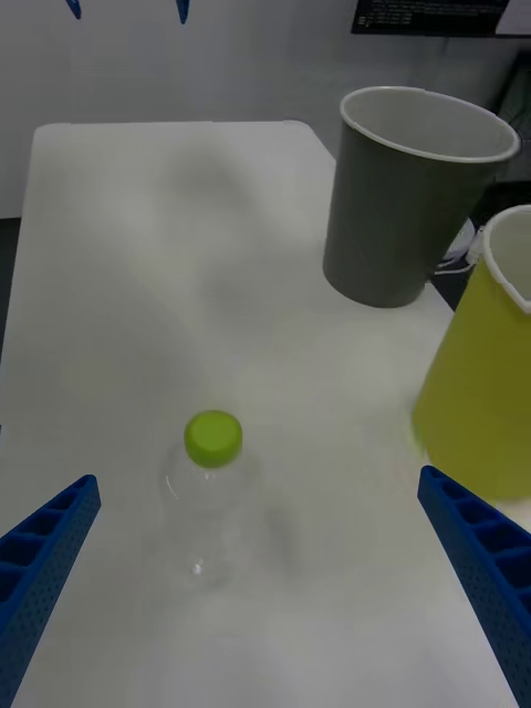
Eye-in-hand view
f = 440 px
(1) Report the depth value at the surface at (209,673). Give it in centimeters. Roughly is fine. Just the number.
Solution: 33
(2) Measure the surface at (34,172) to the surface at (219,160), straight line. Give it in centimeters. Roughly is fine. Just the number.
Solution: 34
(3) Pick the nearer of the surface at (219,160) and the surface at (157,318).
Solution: surface at (157,318)
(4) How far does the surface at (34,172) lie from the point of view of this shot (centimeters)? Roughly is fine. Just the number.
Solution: 77
